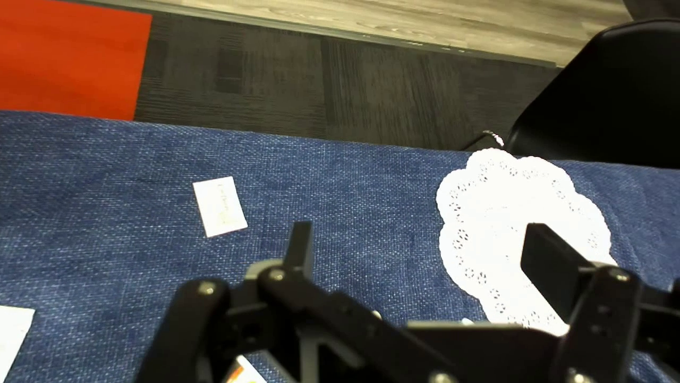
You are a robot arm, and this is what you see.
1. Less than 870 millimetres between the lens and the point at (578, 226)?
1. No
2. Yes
2
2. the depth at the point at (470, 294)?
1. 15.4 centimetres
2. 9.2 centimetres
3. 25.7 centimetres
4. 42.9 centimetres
4
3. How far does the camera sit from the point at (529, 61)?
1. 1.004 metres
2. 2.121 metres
2
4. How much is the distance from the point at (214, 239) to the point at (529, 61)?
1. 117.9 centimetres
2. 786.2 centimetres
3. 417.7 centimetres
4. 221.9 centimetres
4
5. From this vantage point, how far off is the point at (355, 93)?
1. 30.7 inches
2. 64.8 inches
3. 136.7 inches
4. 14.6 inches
2
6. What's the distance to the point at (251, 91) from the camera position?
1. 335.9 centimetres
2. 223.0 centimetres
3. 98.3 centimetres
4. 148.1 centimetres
4
